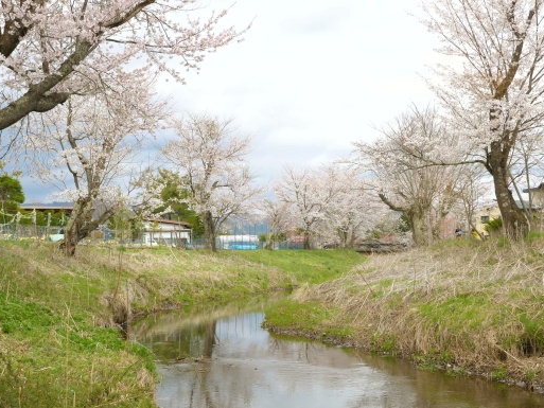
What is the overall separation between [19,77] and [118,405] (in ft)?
24.0

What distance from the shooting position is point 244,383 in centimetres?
1027

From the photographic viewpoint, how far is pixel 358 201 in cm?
4909

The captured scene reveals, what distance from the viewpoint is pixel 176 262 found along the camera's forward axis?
2478 centimetres

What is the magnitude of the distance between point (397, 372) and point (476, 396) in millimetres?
1952

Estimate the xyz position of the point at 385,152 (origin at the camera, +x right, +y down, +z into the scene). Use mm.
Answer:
(4657, -2130, 22276)

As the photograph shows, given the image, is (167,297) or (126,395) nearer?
(126,395)

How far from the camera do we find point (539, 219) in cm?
3017

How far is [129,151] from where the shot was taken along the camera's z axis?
24273 mm

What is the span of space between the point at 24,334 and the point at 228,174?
2852 centimetres

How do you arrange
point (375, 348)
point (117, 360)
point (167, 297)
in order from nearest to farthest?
point (117, 360), point (375, 348), point (167, 297)

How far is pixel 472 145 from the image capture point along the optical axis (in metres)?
17.6

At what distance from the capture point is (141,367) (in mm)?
8406

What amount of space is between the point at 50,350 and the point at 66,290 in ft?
20.1

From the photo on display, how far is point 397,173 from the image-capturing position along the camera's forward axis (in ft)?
87.8

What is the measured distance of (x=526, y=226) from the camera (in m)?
16.6

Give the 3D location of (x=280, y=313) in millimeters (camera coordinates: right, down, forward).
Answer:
(270, 3440, 17170)

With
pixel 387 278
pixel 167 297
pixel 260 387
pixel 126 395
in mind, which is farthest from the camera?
pixel 167 297

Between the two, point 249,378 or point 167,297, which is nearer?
point 249,378

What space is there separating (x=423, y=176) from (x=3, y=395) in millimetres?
22593

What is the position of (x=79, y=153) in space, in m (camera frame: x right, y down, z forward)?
(-7.18, -1.89, 20.48)

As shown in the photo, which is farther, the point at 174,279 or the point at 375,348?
the point at 174,279

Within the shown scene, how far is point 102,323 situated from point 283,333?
5.08 metres
